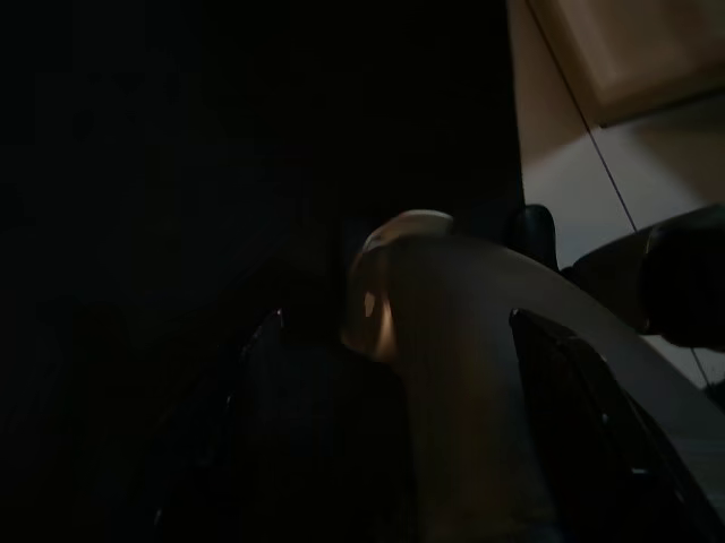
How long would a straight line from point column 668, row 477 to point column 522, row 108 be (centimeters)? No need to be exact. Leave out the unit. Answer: 62
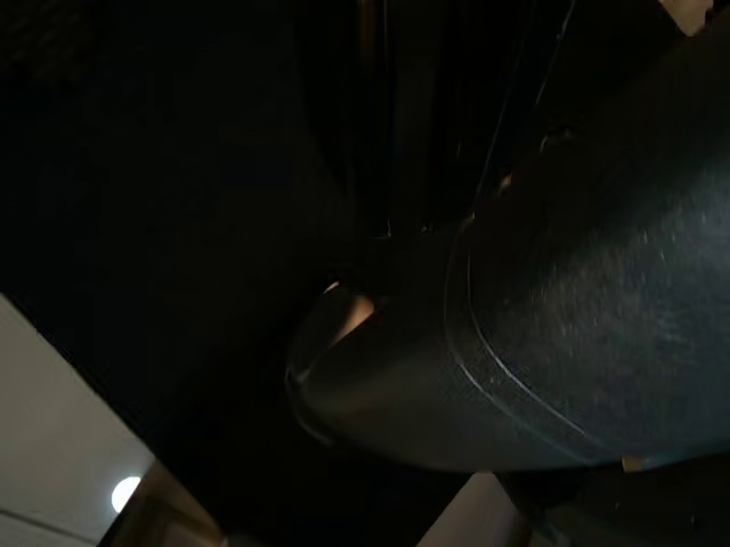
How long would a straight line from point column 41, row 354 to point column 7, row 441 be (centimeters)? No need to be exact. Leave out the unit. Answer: 10
